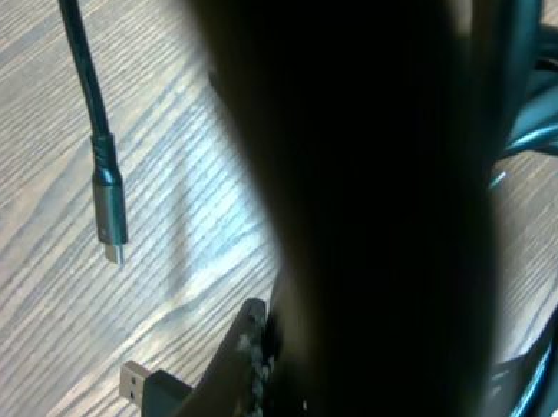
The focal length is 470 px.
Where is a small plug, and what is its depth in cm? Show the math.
Position in the image: (106, 175)
Opposite edges: (103, 136), (115, 262)
Size in the image = √((115 − 103)² + (262 − 136)²) = 127 px
Physical size ≈ 8.5 cm
Depth = focal length × physical size / size in the image = 470 × 8.5 / 127 = 31.5 cm
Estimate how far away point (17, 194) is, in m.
0.305
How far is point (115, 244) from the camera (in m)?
0.299
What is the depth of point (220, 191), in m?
0.310
